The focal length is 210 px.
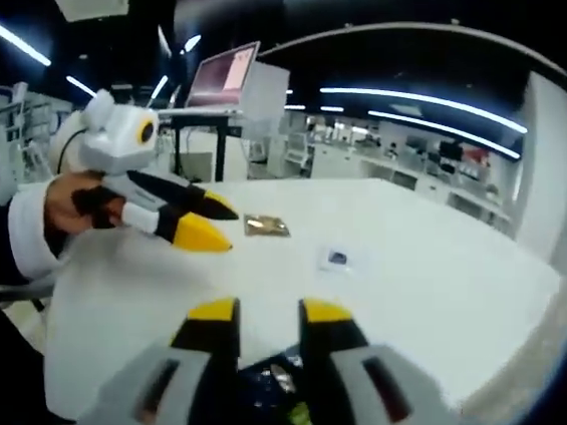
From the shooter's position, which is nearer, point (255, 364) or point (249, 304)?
point (255, 364)

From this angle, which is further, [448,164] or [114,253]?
[448,164]

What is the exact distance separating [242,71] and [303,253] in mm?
645

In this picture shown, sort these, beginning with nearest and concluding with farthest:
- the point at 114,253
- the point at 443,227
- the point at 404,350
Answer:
the point at 404,350 → the point at 114,253 → the point at 443,227

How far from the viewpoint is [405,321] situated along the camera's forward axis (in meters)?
0.17

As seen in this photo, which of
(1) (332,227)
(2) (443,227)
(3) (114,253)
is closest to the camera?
(3) (114,253)

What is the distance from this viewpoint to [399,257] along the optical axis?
0.33 meters

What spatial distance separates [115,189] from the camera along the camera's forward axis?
14.6 centimetres

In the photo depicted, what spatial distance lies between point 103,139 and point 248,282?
0.668 ft

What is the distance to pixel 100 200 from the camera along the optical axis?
138 millimetres

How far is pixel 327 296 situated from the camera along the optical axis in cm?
20.7

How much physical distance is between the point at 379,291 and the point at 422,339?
0.289 feet

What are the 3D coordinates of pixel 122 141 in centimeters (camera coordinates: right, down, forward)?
(-14.5, -6.5, 14.3)

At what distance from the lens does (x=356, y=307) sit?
0.20m

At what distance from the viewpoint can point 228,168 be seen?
201.7cm

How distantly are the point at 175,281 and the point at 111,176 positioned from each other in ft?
0.40

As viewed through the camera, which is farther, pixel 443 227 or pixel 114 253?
pixel 443 227

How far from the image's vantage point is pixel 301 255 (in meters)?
0.29

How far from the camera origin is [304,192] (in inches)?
27.64

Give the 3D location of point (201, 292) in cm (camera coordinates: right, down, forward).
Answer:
(-7.6, 7.5, 17.7)

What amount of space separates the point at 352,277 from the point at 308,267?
5.9 cm

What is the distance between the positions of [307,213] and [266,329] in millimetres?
353

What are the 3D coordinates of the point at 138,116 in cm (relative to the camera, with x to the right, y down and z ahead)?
(-13.6, -9.2, 15.1)
